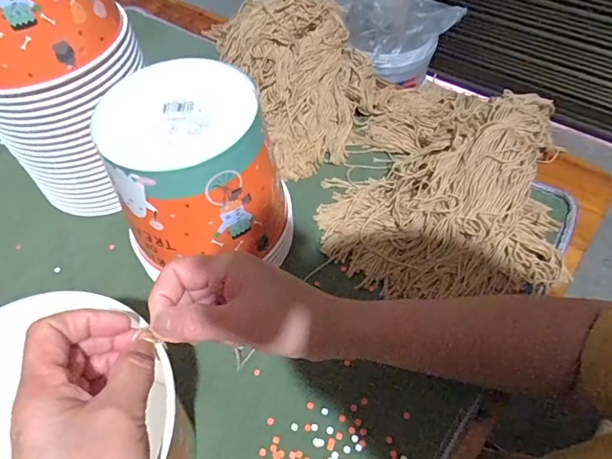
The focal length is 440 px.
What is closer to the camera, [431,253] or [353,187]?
[431,253]

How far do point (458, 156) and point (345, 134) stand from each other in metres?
0.15

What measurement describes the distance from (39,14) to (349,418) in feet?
1.33

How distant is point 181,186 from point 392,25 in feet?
3.62

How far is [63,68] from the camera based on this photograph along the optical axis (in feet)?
1.21

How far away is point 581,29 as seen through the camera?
136.8 cm

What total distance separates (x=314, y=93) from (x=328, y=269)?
0.706 feet

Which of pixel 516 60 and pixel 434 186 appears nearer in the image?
pixel 434 186

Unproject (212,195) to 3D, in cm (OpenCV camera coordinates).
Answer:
(-7.2, -2.6, 33.5)

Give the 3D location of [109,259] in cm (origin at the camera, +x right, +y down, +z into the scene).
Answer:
(-21.0, 3.2, 46.6)

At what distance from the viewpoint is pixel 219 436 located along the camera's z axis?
0.36m

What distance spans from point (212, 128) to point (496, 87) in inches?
62.95

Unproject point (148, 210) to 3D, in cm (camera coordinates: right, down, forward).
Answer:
(-12.3, -1.5, 34.3)

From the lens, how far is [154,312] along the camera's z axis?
0.27m

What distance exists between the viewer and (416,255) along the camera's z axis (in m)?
0.43

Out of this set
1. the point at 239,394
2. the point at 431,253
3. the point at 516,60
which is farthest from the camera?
the point at 516,60

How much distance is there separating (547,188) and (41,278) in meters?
0.55

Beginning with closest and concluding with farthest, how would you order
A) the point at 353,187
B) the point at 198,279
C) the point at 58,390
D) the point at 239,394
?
the point at 58,390 < the point at 198,279 < the point at 239,394 < the point at 353,187

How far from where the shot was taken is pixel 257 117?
339 millimetres

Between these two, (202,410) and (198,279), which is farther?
(202,410)

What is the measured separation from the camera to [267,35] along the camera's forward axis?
0.52 m

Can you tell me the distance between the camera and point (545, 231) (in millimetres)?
460

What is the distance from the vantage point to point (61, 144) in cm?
44.7
